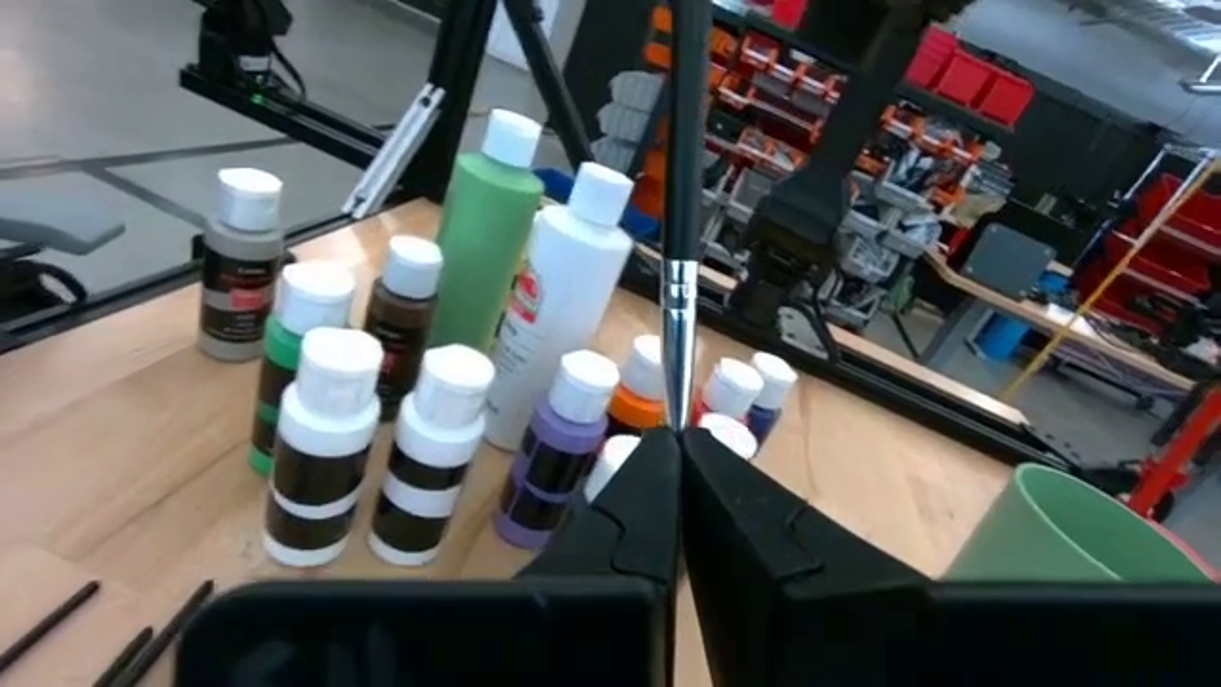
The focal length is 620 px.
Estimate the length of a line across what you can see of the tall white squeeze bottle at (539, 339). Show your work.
Physical span: about 16.5 cm
Edge pixels: (496, 446), (610, 168)
Span in pixels = sqrt((610 - 496)^2 + (446 - 168)^2) = 300 px
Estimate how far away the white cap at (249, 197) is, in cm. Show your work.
Physical span: about 3.1 cm
Edge pixels: (249, 168), (249, 229)
Span in pixels = 229 - 168 = 61 px
Depth = focal length * physical span / span in pixels = 620 * 3.1 / 61 = 31.5 cm
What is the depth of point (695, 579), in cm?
8.9
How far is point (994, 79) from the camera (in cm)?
184.5
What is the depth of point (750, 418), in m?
0.34
